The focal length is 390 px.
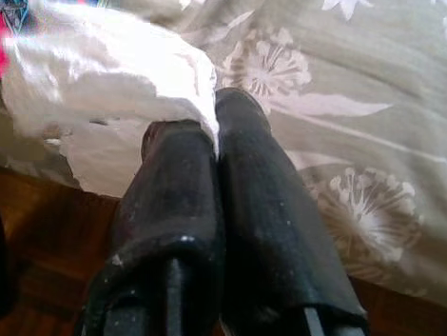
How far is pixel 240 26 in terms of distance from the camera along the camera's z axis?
25.8 cm

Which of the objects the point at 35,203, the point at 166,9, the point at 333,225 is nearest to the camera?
the point at 166,9

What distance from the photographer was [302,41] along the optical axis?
0.263 metres

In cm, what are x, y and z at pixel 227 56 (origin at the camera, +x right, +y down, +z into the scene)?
(0.2, -7.6, 25.8)

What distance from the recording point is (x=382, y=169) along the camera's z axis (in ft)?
0.908

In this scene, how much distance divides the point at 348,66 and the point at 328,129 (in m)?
0.046

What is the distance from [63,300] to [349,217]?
1.893ft

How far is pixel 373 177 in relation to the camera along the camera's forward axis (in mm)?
279

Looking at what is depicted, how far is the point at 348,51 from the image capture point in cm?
26.7

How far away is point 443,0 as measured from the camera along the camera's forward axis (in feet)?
0.899

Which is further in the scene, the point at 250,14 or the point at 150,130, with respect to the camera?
the point at 250,14

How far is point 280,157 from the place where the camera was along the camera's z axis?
6.8cm

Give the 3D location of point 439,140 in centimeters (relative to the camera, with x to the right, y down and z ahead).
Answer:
(14.9, -1.9, 27.5)

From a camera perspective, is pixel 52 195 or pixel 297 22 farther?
pixel 52 195

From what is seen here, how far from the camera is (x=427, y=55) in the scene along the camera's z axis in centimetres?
27.3

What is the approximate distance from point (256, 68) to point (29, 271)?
60.7 centimetres

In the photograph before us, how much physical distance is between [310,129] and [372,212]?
0.080 metres
